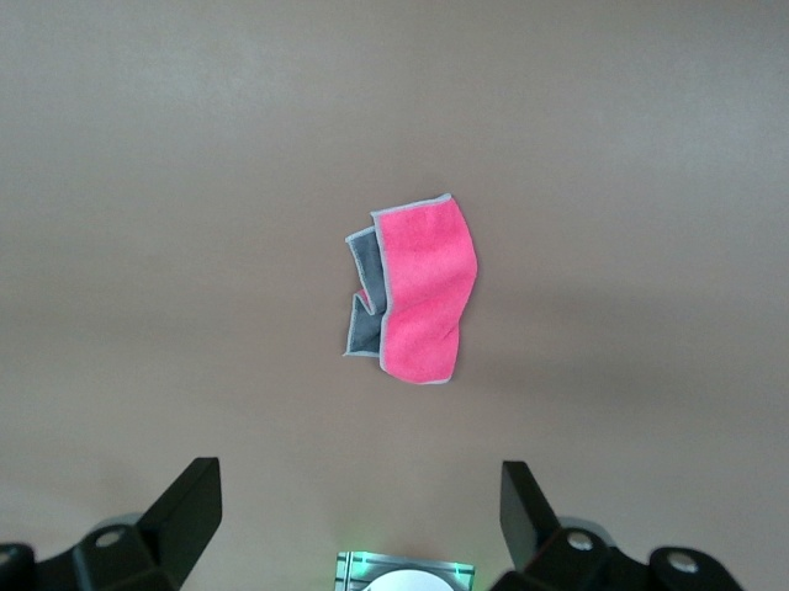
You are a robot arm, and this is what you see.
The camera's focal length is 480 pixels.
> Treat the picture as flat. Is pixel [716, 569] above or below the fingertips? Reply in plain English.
In the picture, pixel [716, 569] is below the fingertips.
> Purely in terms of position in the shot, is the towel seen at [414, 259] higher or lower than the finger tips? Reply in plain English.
In the shot, the towel seen at [414, 259] appears higher than the finger tips.
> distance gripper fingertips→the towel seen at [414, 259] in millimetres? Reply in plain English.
397 mm in a straight line.
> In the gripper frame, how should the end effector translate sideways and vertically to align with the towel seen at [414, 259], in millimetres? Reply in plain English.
Move 34 mm to the right and 59 mm up.
